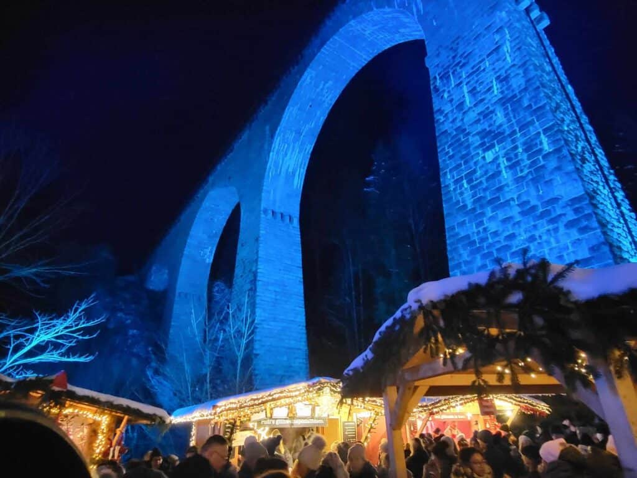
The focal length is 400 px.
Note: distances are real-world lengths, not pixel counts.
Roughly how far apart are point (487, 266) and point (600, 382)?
3318mm

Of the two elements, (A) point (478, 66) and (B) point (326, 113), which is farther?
(B) point (326, 113)

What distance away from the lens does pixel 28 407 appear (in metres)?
0.56

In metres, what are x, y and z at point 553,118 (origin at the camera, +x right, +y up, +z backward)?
(2.91, 1.49, -4.90)

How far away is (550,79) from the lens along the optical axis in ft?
18.7

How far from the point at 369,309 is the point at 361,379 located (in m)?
14.6

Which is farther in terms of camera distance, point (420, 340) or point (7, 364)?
point (7, 364)

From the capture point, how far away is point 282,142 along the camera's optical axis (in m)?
12.6

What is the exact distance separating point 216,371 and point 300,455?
1055 centimetres

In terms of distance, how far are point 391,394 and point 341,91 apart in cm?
1121

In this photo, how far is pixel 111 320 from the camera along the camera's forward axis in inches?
698

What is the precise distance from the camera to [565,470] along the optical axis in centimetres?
253

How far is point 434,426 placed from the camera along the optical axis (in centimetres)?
859

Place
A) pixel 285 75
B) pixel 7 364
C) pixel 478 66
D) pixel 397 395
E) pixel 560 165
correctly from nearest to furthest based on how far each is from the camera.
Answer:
pixel 397 395, pixel 560 165, pixel 478 66, pixel 7 364, pixel 285 75

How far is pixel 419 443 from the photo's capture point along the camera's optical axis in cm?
491

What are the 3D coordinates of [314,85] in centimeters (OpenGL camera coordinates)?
(-13, 479, -1238)

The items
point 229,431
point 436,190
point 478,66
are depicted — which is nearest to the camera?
point 478,66

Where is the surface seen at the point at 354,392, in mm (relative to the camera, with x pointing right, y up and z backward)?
(348, -1491, -3854)

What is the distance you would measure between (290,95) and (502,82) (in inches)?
307

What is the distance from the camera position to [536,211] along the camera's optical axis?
4777 millimetres

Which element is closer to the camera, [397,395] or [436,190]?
[397,395]

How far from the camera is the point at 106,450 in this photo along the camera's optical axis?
24.1 feet

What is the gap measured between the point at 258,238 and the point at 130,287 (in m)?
11.1
